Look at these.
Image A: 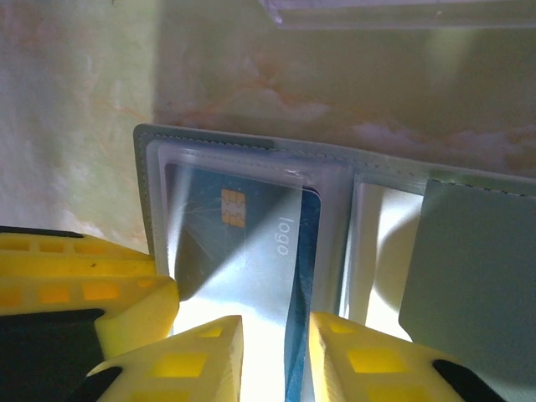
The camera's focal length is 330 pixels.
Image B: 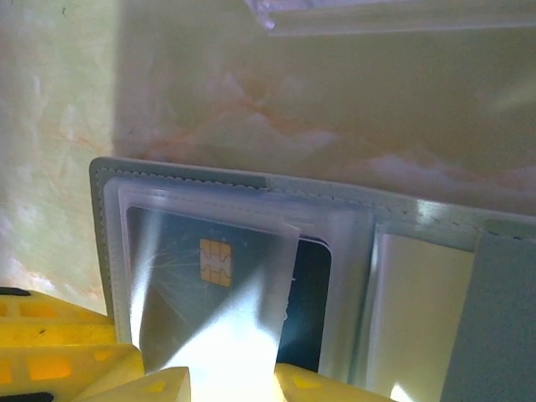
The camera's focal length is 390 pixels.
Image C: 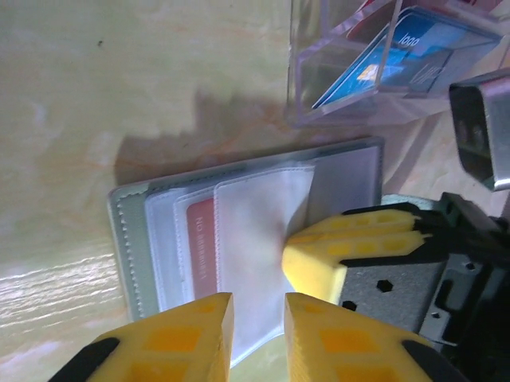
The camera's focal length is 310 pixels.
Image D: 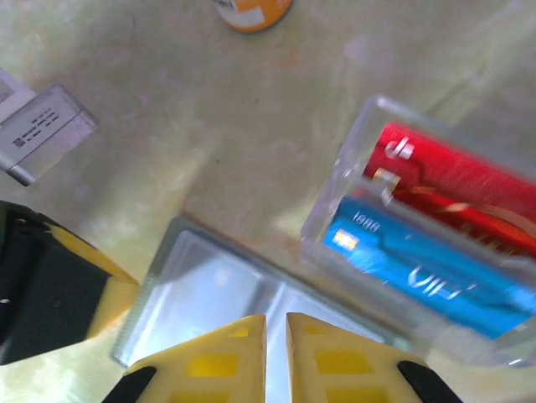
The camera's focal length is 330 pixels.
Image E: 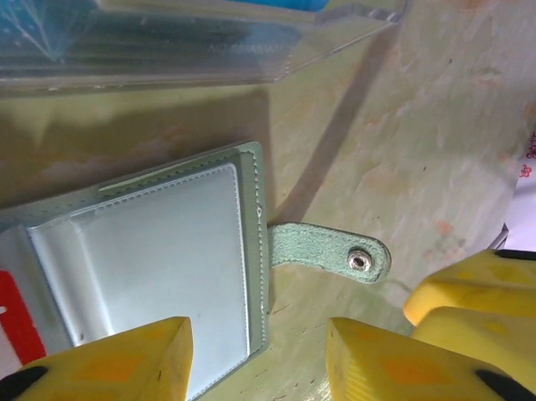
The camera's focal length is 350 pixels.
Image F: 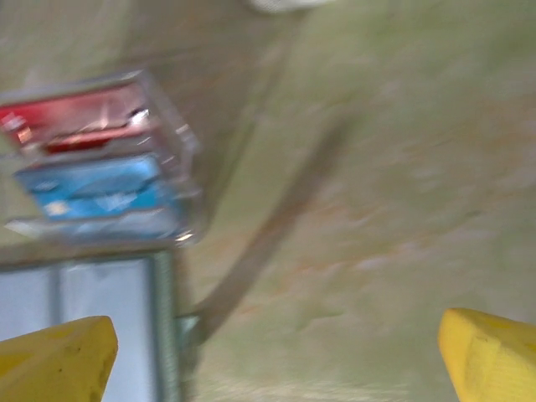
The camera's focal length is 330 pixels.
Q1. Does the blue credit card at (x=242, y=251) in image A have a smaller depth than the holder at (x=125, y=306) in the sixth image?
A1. Yes.

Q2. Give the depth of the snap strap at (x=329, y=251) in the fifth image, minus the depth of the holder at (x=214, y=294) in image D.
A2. -2.2 inches.

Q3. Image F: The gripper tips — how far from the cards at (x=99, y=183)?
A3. 5.4 inches.

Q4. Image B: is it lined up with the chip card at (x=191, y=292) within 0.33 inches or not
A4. No.

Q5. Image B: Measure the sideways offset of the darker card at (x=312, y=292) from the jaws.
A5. 0.7 inches to the right.

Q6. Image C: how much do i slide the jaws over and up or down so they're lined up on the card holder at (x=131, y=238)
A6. 1.9 inches to the left and 0.0 inches up.

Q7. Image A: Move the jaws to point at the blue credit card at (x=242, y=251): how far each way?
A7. 0.4 inches to the left and 0.6 inches up.

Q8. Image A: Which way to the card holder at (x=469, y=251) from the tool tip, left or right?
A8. Right.

